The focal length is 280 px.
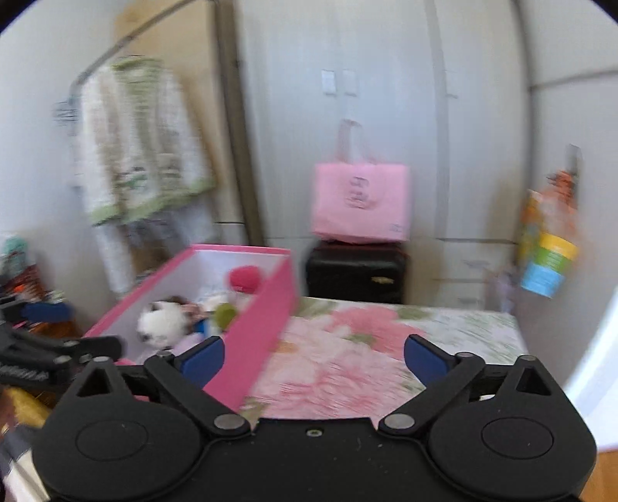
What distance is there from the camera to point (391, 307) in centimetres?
48.7

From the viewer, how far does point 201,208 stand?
1.246 meters

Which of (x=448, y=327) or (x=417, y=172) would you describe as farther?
(x=417, y=172)

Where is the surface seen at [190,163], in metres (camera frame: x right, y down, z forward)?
(-0.505, -0.452, 1.045)

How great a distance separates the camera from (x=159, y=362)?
0.262 ft

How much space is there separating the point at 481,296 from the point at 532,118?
0.797m

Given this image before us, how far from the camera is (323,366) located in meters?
0.387

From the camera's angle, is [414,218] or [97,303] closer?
[414,218]

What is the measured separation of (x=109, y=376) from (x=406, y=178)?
0.946m

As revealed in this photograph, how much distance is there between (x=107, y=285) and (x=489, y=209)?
194.3 centimetres

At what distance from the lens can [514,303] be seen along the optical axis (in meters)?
0.951

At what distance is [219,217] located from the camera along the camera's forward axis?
132.6cm

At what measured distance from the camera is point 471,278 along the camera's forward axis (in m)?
1.102

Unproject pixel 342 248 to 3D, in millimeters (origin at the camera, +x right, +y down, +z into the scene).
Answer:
(98, -88, 989)

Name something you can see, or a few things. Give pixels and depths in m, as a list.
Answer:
- box (263, 309): 0.377 m

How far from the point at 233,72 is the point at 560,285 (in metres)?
1.507

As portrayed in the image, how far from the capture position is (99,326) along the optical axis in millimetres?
315
